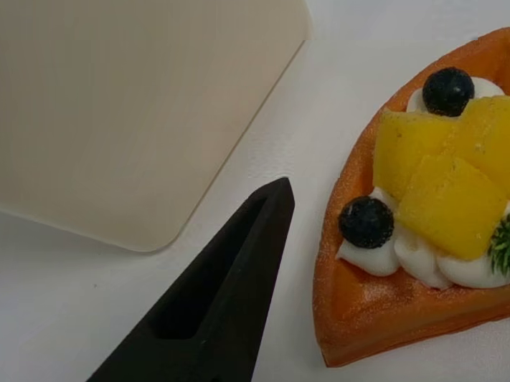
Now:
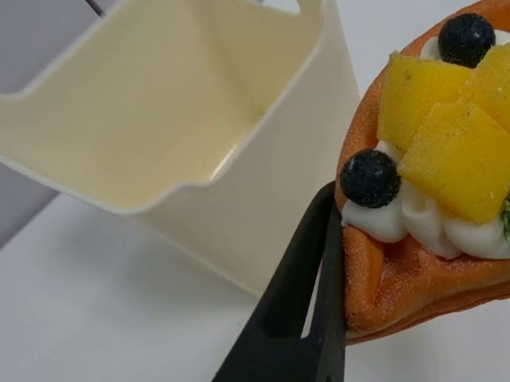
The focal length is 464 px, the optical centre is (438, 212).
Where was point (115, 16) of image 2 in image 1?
out of view
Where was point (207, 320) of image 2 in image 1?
[51, 282]
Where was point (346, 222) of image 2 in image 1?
on the gripper
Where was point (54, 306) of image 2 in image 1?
out of view
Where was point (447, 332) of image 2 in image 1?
hidden
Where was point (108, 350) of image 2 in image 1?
out of view
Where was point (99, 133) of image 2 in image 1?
out of view
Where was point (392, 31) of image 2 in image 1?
out of view
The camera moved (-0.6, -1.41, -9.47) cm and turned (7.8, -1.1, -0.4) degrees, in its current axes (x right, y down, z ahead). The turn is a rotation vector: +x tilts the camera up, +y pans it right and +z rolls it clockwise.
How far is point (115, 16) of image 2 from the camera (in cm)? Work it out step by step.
Match in image 1: out of view, so can't triangulate
Estimated depth: about 21.4 cm
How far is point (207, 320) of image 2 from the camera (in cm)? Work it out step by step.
Match in image 1: (51, 282)
Lens distortion: too large to triangulate
Estimated depth: about 25.4 cm
